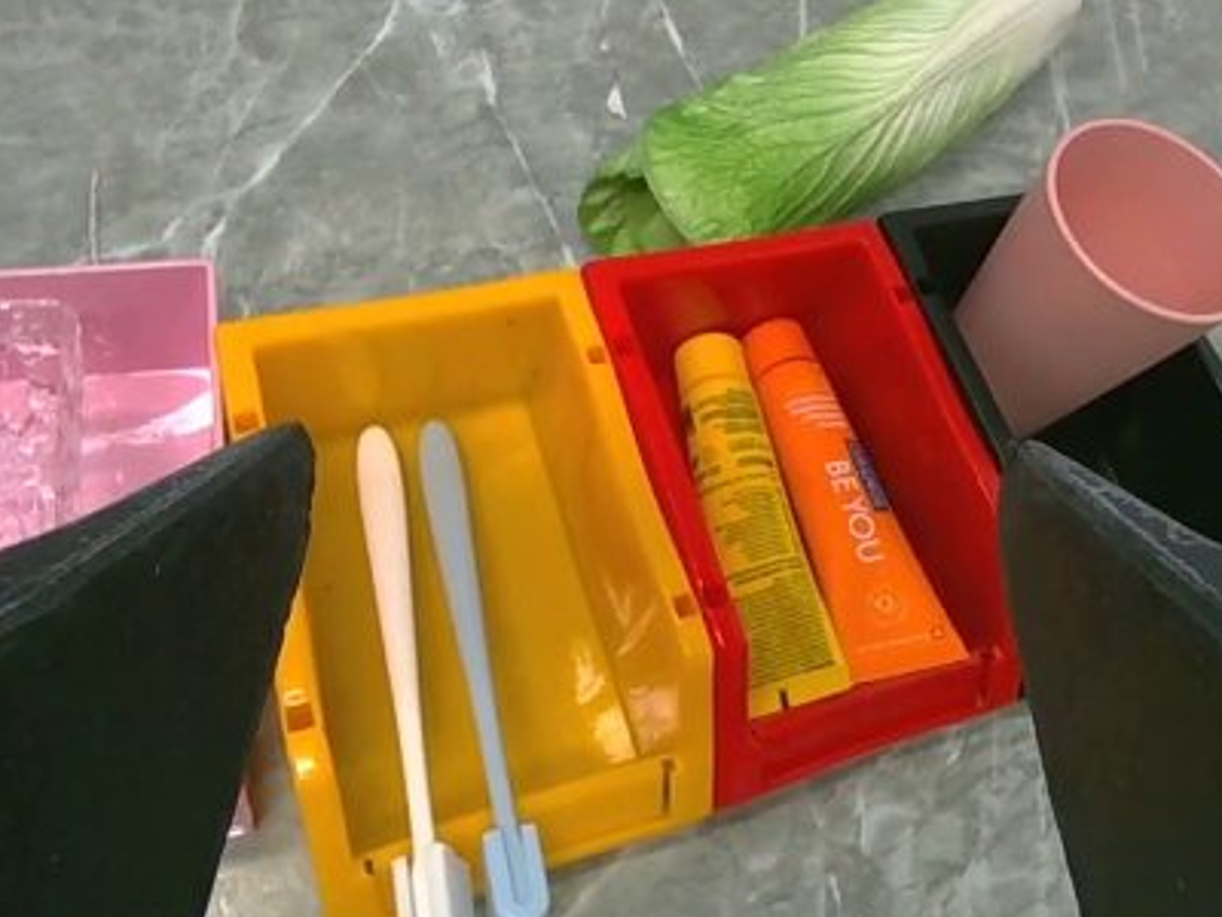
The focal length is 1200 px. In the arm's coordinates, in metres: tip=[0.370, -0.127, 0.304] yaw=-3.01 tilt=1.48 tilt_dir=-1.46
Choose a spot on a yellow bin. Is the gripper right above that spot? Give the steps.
Yellow bin: pixel (597, 634)
Going straight down, the gripper lands at: (452, 833)
Error right in the image ≈ 0.046 m
Error up in the image ≈ 0.078 m
Image right, in the arm's axes = (cos(yaw), sin(yaw)) = (cos(-3.01), sin(-3.01)) = (-0.991, -0.131)
Image up, in the arm's axes = (-sin(yaw), cos(yaw)) = (0.131, -0.991)
Move = error right × image right + error up × image up = 0.046 × (-0.991, -0.131) + 0.078 × (0.131, -0.991) = (-0.035, -0.083) m
New position = tip + move = (0.370, -0.127) + (-0.035, -0.083) = (0.335, -0.210) m
Distance to move = √((-0.035)² + (-0.083)²) = 0.090 m
Lined up (within 0.02 m)? 0.090 ≥ 0.02, so no
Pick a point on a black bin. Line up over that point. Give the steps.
Black bin: pixel (1174, 435)
Going straight down, the gripper lands at: (452, 833)
Error right in the image ≈ 0.272 m
Error up in the image ≈ 0.170 m
Image right, in the arm's axes = (cos(yaw), sin(yaw)) = (cos(-3.01), sin(-3.01)) = (-0.991, -0.131)
Image up, in the arm's axes = (-sin(yaw), cos(yaw)) = (0.131, -0.991)
Move = error right × image right + error up × image up = 0.272 × (-0.991, -0.131) + 0.170 × (0.131, -0.991) = (-0.247, -0.204) m
New position = tip + move = (0.370, -0.127) + (-0.247, -0.204) = (0.123, -0.331) m
Distance to move = √((-0.247)² + (-0.204)²) = 0.320 m
Lined up to begin with (within 0.02 m)? 0.320 ≥ 0.02, so no
